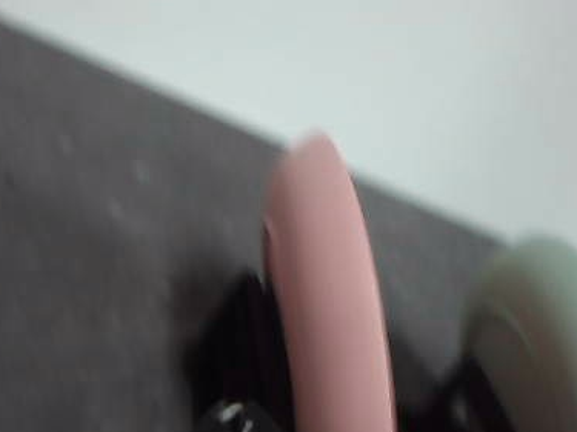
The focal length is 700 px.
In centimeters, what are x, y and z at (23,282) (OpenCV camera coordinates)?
(-15.5, 3.9, 39.9)

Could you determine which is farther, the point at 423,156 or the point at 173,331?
the point at 423,156

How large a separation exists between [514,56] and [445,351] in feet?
1.163

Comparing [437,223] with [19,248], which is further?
[437,223]

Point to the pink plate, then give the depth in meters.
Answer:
[334, 352], 0.251 meters

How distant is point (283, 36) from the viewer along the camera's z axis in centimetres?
73.9

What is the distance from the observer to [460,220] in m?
0.892

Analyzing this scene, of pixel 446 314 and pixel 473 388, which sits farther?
pixel 446 314

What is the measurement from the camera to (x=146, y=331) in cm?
42.0

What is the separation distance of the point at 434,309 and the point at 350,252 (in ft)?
1.362

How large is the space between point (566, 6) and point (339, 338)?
62.8 cm

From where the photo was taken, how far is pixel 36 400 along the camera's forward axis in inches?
13.22

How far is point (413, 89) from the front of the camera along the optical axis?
0.790 m

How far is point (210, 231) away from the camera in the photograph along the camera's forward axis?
1.828ft

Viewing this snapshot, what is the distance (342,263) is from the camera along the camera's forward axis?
26.0 centimetres

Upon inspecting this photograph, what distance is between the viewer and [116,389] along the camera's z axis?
36.8 cm

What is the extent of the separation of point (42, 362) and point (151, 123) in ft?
1.138

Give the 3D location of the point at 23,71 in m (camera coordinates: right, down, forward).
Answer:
(-0.234, -0.128, 0.613)
